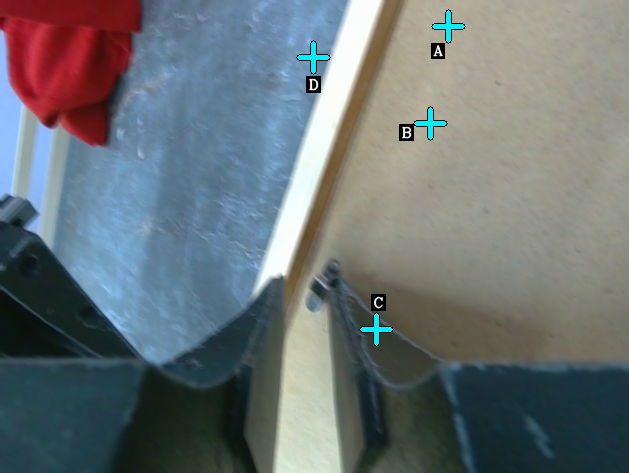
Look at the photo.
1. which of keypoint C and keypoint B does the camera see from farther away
Keypoint B.
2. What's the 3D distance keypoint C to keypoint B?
Approximately 6.7 centimeters.
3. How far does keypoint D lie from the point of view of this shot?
Approximately 18.3 centimeters.
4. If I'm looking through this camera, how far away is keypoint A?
Approximately 12.5 centimeters.
